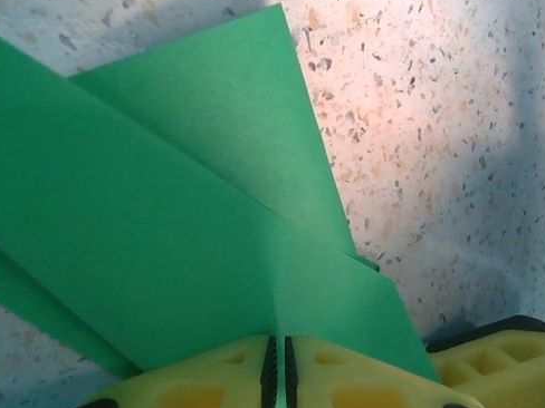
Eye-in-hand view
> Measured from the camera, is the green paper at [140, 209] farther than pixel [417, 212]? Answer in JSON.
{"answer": false}
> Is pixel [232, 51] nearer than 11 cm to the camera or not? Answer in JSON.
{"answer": true}
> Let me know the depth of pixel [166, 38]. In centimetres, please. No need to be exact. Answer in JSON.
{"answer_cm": 7}
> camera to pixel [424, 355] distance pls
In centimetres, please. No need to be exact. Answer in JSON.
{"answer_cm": 12}
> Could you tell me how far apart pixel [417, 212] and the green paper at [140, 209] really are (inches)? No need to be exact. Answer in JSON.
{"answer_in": 3}
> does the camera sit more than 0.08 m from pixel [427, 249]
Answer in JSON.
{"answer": true}
